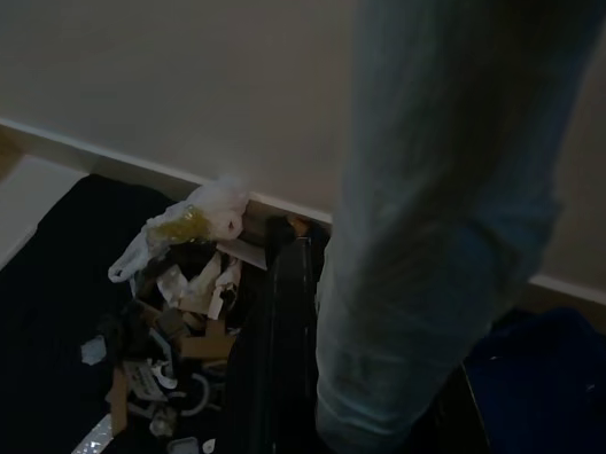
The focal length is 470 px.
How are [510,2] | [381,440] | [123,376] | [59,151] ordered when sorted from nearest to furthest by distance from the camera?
1. [510,2]
2. [381,440]
3. [123,376]
4. [59,151]

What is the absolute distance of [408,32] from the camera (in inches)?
1.76

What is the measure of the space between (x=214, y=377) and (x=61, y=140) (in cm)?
59.8

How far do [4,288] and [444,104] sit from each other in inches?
39.06

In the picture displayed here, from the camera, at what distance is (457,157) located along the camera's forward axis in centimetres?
4.7

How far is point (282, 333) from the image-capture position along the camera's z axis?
0.231 feet

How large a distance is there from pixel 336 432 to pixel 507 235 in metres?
0.035

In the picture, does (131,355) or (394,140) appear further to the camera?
(131,355)

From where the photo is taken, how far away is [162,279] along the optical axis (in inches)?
31.38

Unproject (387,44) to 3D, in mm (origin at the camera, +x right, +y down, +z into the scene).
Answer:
(9, -19, 46)

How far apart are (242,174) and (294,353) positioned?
30.85 inches

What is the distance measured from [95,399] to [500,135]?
81.9 centimetres

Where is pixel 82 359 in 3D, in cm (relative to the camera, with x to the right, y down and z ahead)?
(-36.6, 21.9, 77.3)

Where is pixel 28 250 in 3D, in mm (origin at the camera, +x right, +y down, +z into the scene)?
(-533, 46, 898)

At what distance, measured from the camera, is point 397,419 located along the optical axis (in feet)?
0.204

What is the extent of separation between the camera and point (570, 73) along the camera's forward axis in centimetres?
4.4

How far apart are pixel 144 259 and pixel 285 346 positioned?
758 millimetres

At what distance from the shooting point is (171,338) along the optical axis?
0.759 m

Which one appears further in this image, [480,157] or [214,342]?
[214,342]

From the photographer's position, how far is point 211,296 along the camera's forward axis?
75.5cm

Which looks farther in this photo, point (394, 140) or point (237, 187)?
point (237, 187)

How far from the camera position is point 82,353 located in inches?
30.56

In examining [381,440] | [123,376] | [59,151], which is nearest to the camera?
[381,440]
